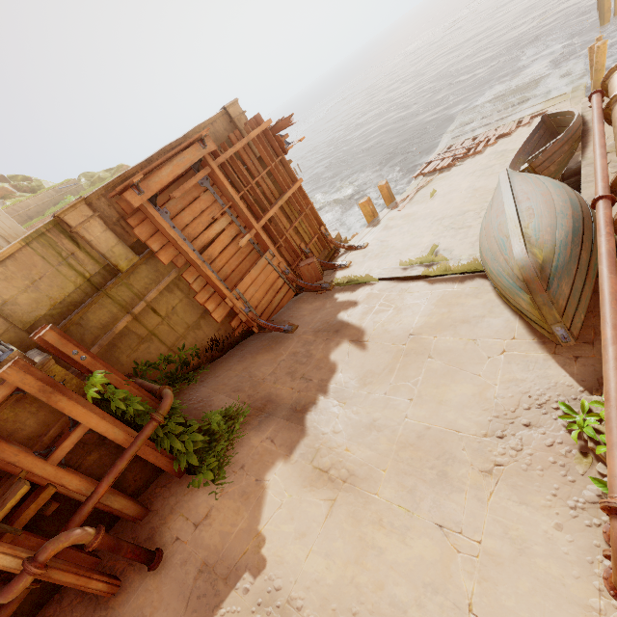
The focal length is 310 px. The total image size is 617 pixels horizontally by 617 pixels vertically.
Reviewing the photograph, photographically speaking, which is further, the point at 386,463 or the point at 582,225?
the point at 582,225

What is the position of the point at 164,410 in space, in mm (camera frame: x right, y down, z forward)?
(-2247, 1585, 4809)

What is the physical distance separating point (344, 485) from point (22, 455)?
13.1 ft

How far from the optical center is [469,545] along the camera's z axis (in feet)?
10.4

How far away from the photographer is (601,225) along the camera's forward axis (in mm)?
4027

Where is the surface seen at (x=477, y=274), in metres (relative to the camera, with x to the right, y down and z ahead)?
(3.49, -0.71, 6.36)

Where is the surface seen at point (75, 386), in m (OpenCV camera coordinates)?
(-3.26, 1.09, 4.32)

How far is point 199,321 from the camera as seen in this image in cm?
768

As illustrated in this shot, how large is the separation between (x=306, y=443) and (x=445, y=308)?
357 cm

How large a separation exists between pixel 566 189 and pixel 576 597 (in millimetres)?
5817

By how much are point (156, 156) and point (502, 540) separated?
8.96m

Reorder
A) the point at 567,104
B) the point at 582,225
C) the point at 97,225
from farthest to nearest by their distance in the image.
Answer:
the point at 567,104 → the point at 97,225 → the point at 582,225

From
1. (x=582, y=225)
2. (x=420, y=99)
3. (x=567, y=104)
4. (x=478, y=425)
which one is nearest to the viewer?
(x=478, y=425)

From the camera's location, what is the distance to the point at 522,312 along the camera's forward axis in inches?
186

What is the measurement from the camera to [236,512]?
436cm

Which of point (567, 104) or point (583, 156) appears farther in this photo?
point (567, 104)

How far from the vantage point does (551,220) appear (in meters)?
4.82

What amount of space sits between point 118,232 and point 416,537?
24.1 feet

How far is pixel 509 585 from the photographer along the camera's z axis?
9.27ft

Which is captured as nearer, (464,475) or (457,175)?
(464,475)

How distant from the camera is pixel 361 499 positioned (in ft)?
12.9

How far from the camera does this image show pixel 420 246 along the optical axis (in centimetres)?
854

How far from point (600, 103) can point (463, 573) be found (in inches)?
334
